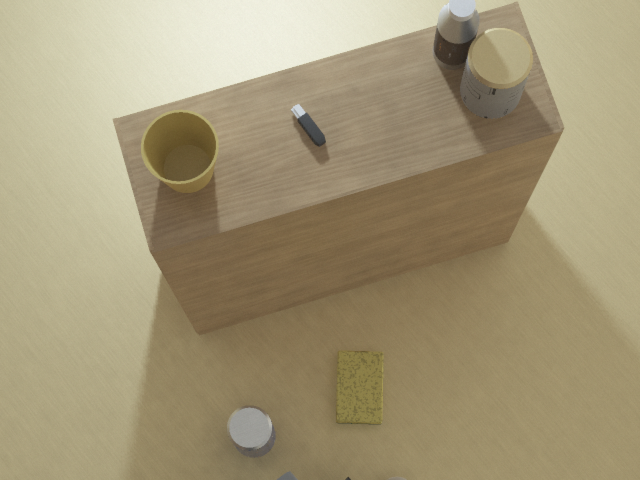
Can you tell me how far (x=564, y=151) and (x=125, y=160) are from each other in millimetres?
847

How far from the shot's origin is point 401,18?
2.23 meters

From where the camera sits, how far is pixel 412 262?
6.757ft

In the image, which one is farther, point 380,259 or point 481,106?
point 380,259

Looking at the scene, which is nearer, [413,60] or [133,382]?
[413,60]

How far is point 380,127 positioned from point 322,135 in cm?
7.2

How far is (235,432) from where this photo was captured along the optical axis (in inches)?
76.38

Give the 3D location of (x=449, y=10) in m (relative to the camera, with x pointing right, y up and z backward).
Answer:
(0.146, 0.258, -1.502)

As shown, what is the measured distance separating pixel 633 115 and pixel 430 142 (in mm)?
696

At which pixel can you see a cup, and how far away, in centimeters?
(181,150), 160.1 centimeters

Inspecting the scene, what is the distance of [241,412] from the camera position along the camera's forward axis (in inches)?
76.66

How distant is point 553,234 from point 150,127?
838 millimetres

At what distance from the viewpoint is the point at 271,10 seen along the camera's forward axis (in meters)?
2.24

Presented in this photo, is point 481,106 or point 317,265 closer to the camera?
point 481,106

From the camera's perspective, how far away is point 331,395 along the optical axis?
207.4cm

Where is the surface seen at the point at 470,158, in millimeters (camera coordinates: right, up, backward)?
(180, 98, -1598)

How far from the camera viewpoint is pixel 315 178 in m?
1.59

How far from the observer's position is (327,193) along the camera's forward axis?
1590 millimetres
